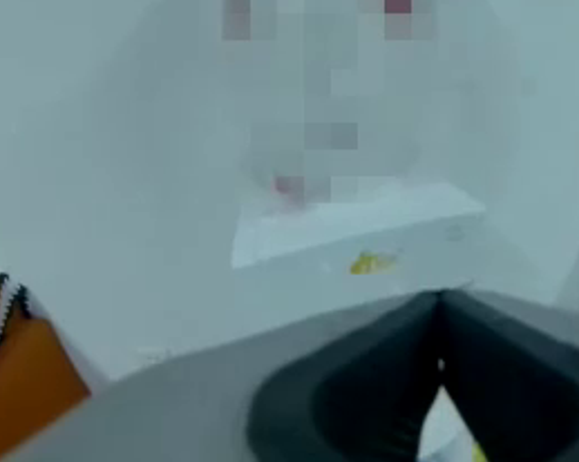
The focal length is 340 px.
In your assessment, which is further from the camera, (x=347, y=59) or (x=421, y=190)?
(x=421, y=190)

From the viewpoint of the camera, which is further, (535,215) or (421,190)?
(535,215)

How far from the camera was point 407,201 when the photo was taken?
17.15 inches

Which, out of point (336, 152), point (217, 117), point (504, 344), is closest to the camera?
point (504, 344)

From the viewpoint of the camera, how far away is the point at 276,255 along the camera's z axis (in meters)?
0.40

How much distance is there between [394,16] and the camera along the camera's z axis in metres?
0.33

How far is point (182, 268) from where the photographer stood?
829mm

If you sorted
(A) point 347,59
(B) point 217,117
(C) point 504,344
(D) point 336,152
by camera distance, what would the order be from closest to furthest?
(C) point 504,344, (A) point 347,59, (D) point 336,152, (B) point 217,117

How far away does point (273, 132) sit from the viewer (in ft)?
1.31

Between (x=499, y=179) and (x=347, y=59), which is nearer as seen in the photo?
(x=347, y=59)

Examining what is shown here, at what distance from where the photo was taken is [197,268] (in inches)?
32.56

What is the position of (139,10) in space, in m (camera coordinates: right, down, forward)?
(-0.327, -0.397, 0.597)

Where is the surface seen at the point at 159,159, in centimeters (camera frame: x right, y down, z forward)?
(-27.1, -13.4, 72.2)

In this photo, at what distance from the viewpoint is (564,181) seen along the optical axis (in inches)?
27.37

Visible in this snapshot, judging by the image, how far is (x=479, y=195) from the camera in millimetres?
712

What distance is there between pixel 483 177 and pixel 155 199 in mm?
734

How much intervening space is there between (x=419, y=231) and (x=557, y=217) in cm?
66.6

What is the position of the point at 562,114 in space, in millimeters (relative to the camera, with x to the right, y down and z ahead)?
(662, -261, 613)

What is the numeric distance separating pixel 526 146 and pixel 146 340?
1076 mm

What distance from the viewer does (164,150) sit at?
2.341 feet

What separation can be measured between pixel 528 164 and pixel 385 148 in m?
0.51

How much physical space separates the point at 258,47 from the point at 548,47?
695 millimetres

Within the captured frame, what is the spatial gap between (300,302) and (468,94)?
548 mm
